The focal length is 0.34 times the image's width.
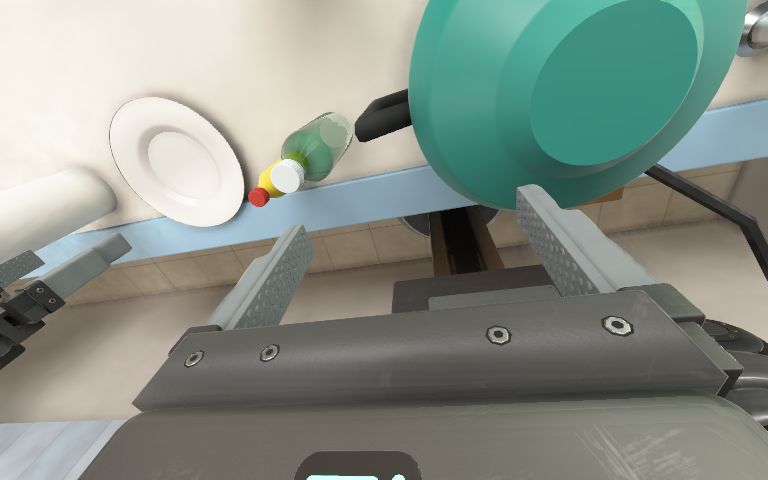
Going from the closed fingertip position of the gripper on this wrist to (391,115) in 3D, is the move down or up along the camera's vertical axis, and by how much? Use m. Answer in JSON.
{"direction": "up", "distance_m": 0.094}

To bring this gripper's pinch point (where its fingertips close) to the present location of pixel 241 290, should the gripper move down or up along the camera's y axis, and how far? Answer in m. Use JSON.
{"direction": "down", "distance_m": 0.029}

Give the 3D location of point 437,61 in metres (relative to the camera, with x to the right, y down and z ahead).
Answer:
(0.036, -0.119, 0.190)

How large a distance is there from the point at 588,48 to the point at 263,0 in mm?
435

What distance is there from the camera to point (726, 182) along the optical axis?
4.359ft

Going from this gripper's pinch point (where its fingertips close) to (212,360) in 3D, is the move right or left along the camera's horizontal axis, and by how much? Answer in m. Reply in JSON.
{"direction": "left", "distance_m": 0.052}

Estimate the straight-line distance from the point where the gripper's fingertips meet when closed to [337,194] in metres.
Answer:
0.398

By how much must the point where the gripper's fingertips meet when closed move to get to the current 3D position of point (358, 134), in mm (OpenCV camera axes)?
(-32, -76, 78)

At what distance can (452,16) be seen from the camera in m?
0.177

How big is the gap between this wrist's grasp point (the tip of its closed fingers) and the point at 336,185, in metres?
0.393

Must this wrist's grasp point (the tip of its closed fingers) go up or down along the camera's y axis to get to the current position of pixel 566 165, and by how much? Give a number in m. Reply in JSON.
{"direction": "up", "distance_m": 0.038}

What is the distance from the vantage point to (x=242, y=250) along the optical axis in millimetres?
1791

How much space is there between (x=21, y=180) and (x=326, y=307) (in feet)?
3.766

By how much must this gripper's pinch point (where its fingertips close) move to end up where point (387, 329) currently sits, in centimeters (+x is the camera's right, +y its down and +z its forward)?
(-1.1, 2.9, -8.8)

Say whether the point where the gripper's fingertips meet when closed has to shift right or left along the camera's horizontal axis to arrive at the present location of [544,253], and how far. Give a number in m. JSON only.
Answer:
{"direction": "right", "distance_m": 0.050}

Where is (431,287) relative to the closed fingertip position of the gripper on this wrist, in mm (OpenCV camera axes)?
(80, 101, 398)

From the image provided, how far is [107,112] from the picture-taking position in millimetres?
495

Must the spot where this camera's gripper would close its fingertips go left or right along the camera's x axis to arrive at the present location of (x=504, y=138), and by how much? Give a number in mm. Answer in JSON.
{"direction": "right", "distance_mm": 68}

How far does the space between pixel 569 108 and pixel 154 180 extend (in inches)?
26.35

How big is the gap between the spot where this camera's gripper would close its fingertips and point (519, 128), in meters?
0.095
